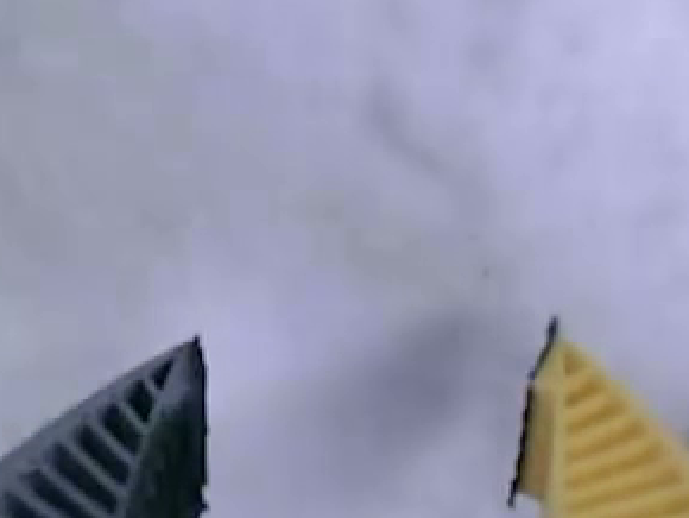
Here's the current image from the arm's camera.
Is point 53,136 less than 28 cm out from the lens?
yes
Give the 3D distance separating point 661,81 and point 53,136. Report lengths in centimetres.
about 7.2 cm
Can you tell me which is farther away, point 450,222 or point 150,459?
point 450,222
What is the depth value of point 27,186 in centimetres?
about 12.6 cm
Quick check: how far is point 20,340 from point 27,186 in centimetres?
about 2.0 cm
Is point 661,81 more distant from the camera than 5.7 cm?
yes
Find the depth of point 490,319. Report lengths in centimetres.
about 13.5 cm
